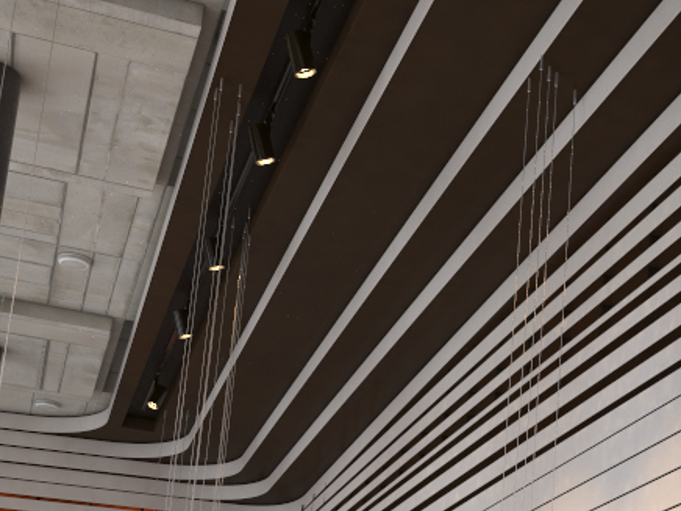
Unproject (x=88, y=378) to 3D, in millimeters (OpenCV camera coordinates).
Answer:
(-2565, 1272, 14430)

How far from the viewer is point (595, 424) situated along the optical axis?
730cm

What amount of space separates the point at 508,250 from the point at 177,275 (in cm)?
342

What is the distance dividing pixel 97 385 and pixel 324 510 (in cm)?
282

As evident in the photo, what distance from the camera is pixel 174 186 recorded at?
10469 mm

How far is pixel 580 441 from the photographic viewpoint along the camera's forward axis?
7465mm

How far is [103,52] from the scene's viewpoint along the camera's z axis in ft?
28.3

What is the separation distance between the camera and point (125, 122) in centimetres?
937

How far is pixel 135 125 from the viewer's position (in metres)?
9.39

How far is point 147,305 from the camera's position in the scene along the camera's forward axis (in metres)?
12.2

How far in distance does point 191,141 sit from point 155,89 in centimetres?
60

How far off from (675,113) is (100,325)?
7230mm

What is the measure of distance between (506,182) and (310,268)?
241 cm

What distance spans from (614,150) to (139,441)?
9744mm

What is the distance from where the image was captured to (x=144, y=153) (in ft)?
31.9

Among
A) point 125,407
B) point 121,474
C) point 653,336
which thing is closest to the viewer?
point 653,336

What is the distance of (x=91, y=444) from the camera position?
16.3 m

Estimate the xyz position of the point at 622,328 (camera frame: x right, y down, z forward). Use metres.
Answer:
(1.48, 0.37, 7.22)

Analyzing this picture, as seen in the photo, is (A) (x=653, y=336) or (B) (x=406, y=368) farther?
(B) (x=406, y=368)

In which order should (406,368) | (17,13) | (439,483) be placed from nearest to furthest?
1. (17,13)
2. (439,483)
3. (406,368)

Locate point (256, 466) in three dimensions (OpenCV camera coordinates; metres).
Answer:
(-0.95, 2.33, 15.40)

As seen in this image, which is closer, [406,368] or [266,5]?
[266,5]

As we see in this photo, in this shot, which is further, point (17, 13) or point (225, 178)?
point (225, 178)
